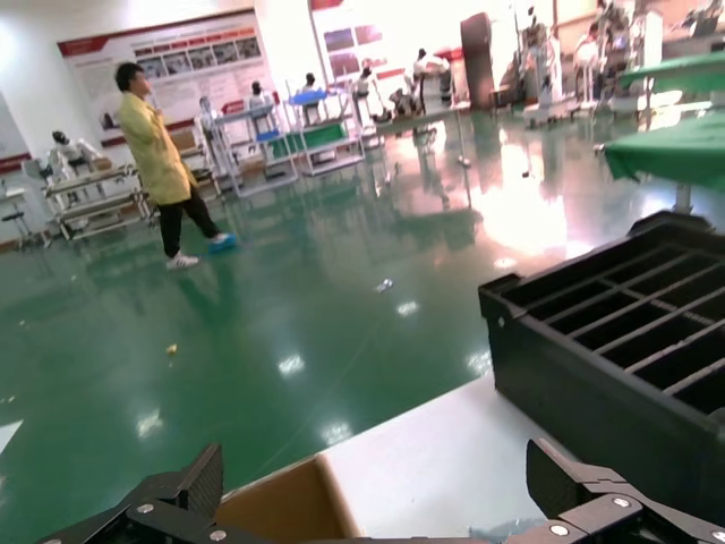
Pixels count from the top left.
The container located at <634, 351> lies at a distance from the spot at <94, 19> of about 739 centimeters.
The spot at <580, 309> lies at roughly 53 centimeters from the camera.
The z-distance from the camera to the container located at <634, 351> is 47 centimeters.
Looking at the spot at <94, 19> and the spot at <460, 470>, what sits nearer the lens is the spot at <460, 470>.
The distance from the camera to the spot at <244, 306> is 302 centimeters.
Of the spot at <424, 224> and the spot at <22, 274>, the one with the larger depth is the spot at <22, 274>.
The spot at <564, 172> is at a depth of 402 centimeters.
